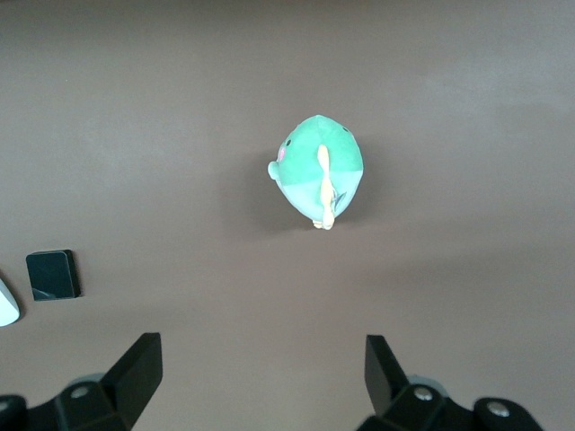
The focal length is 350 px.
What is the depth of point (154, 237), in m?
0.59
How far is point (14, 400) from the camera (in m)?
0.13
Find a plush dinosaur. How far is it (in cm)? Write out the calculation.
Location: (316, 170)
Edges: (290, 202), (352, 135)
Span in pixels = √((352 − 290)² + (202 − 135)²) = 91 px
Real span ≈ 11.0 cm
Distance = focal length × real span / span in pixels = 350 × 11.0 / 91 = 42.3 cm
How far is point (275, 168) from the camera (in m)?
0.46
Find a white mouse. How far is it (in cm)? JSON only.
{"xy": [9, 307], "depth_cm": 59.1}
